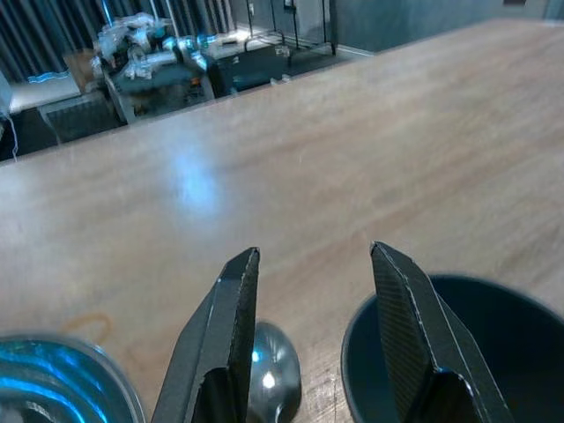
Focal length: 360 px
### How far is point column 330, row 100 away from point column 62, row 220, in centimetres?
roughly 39.8 centimetres

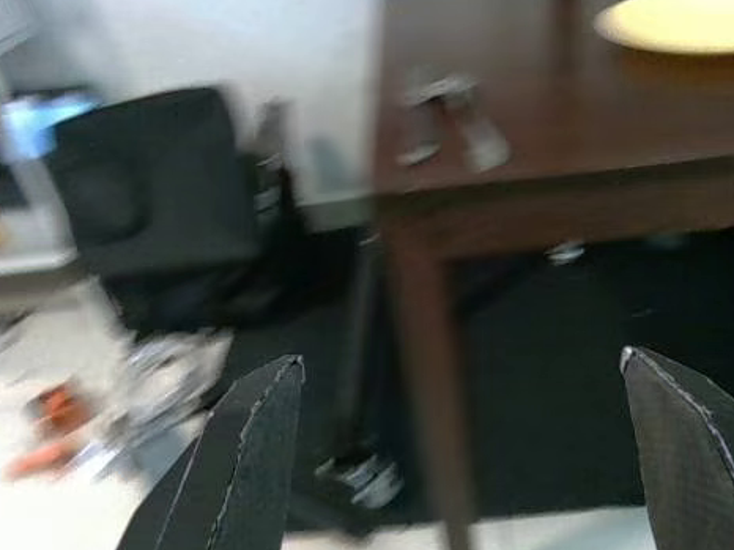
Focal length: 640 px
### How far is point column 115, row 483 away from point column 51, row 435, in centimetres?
roughly 18.9 centimetres

